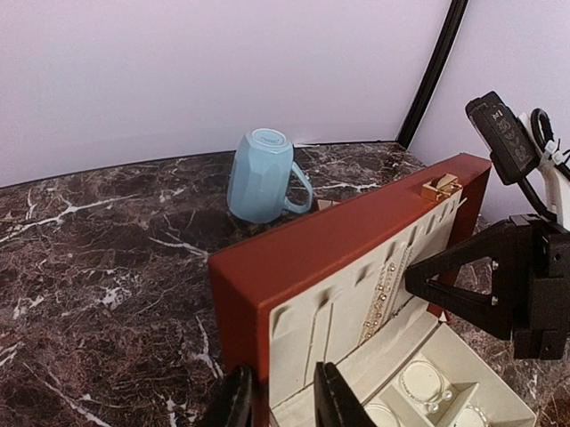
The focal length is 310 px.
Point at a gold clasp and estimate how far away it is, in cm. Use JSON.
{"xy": [436, 190], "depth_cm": 13.5}
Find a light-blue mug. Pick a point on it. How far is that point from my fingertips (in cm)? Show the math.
Where the fingertips would meet: pixel (284, 376), depth: about 9.2 cm
Light-blue mug: pixel (264, 165), depth: about 36.2 cm
Forward = object depth - fingertip depth = 36.2 - 9.2 = 27.0 cm
Right of the fingertips: about -1.8 cm
Down from the fingertips: about -11.4 cm
Total distance = sqrt(forward^2 + right^2 + down^2) = sqrt(27.0^2 + (-1.8)^2 + (-11.4)^2) = 29.4 cm
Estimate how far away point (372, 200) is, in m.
0.128
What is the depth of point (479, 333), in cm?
34.0
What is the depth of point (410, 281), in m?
0.182
